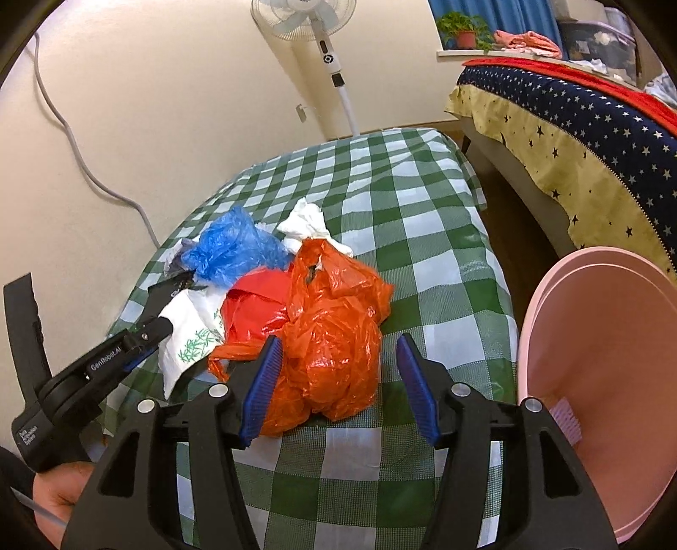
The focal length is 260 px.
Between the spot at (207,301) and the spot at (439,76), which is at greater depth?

spot at (439,76)

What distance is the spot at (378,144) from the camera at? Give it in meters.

0.384

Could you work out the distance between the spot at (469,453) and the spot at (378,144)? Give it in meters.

0.428

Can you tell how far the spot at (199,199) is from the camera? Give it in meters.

0.489

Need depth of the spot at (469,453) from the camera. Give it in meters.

0.047

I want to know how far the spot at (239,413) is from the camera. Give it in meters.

0.068

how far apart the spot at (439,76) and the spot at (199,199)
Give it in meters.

1.338

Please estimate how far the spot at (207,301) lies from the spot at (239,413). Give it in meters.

0.186

